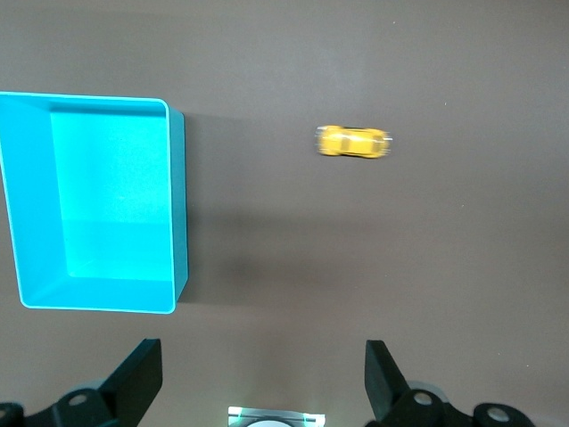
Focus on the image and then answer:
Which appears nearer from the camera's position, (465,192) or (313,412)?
(465,192)

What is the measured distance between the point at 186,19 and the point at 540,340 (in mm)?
855

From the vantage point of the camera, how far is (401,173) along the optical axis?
1.920ft

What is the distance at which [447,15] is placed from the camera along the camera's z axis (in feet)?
1.736

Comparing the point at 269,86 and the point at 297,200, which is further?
the point at 297,200

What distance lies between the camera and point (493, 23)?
20.90 inches

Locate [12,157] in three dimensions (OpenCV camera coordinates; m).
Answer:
(-0.393, -0.081, 0.500)

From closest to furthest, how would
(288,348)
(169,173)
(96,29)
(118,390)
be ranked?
(118,390), (169,173), (96,29), (288,348)

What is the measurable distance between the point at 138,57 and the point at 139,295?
1.273 feet

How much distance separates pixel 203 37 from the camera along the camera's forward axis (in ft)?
1.776

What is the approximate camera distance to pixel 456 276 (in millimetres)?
627

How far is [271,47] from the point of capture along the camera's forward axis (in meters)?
0.543

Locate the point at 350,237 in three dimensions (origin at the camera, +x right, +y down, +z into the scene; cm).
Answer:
(11.6, 4.3, 61.2)

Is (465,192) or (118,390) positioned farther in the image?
(465,192)

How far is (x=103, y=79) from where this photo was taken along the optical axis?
21.97 inches

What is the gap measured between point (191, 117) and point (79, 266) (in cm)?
34.4

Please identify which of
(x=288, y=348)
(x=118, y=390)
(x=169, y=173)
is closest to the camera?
(x=118, y=390)

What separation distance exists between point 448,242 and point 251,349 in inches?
16.49

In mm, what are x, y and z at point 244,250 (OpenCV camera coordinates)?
(-71, 65, 620)

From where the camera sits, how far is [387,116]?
0.565 meters

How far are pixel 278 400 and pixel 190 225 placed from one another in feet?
1.310

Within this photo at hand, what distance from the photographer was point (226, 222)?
609mm

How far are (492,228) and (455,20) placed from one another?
349 mm
